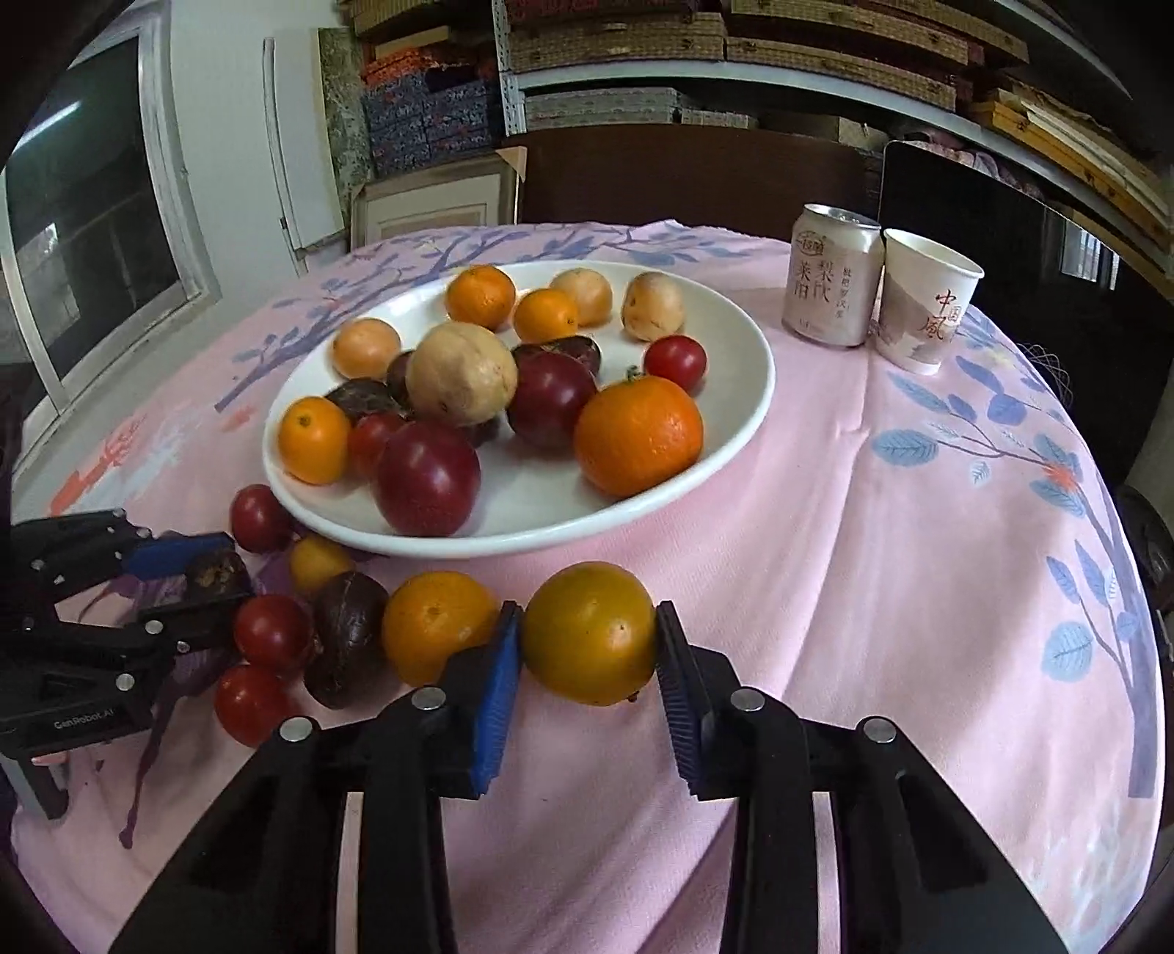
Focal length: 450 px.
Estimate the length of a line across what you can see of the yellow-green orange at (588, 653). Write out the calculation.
True size ~ 3.7 cm
Opposite edges: (588, 561), (588, 705)
Apparent size = 705 - 561 = 144 px
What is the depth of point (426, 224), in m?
1.076
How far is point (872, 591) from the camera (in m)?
0.138
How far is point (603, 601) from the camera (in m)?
0.106
